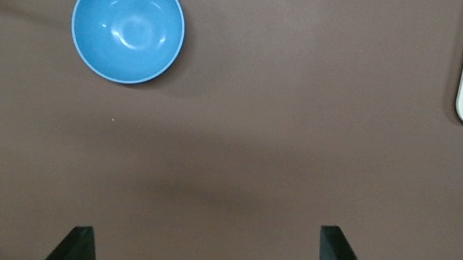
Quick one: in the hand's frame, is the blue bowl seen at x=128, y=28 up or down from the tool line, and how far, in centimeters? It's 11.3 cm up in the gripper's frame.
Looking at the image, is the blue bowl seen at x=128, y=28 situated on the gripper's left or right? Left for the blue bowl seen at x=128, y=28.
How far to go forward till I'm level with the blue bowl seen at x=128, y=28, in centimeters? It's 34.4 cm.
